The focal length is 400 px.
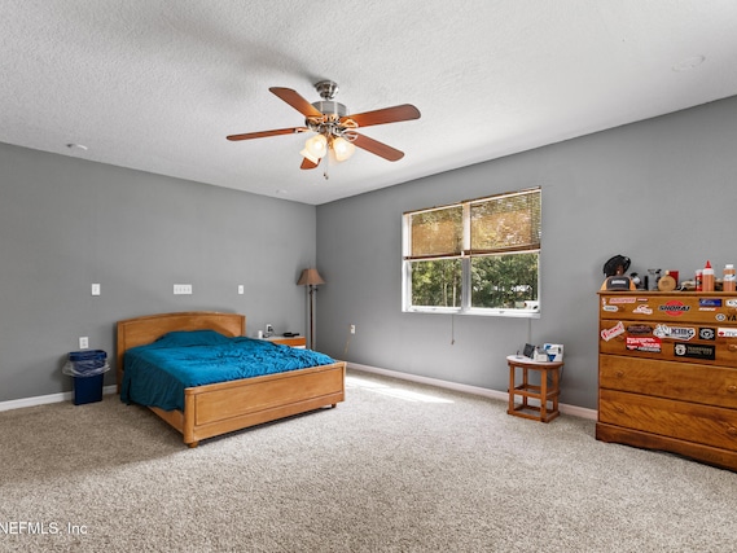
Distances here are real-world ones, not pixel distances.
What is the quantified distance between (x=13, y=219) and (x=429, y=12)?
13.8 feet

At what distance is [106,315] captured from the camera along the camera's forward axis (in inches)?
172

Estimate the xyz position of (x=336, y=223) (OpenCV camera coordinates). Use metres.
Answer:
(-0.50, -0.81, 6.10)

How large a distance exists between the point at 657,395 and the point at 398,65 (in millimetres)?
2861

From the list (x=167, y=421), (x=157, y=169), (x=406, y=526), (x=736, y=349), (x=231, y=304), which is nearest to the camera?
(x=406, y=526)

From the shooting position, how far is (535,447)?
297 centimetres

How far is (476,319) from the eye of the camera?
14.6 feet

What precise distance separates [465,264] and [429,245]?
558 mm

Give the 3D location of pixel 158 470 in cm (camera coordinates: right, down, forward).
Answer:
(-135, 124, 255)

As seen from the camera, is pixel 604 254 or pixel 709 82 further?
pixel 604 254

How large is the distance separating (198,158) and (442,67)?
9.20ft

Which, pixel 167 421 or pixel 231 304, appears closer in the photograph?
pixel 167 421

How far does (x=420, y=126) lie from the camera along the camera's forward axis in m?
3.44

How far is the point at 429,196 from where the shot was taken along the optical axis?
16.2ft

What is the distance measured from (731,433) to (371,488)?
2301mm

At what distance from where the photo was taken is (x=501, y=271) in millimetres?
4340

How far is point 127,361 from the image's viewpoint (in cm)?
414

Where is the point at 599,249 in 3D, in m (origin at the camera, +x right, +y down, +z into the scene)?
(2.03, -0.24, 3.59)

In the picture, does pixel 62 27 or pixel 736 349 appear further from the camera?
pixel 736 349

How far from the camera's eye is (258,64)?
248cm

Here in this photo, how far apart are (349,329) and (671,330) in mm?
3872

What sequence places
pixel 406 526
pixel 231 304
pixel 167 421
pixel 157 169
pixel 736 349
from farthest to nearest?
pixel 231 304
pixel 157 169
pixel 167 421
pixel 736 349
pixel 406 526

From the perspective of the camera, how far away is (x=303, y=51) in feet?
7.70
